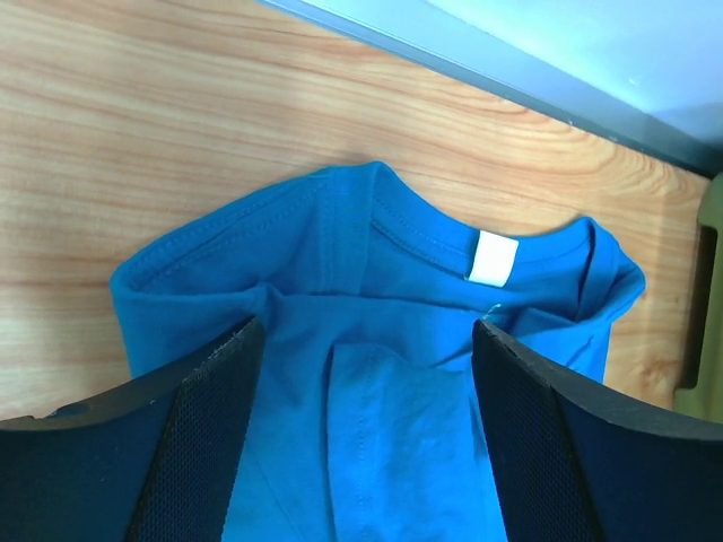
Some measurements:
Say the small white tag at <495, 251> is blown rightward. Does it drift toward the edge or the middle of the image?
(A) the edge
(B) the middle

(A)

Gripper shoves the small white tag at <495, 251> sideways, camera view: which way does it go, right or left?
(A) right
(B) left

(A)

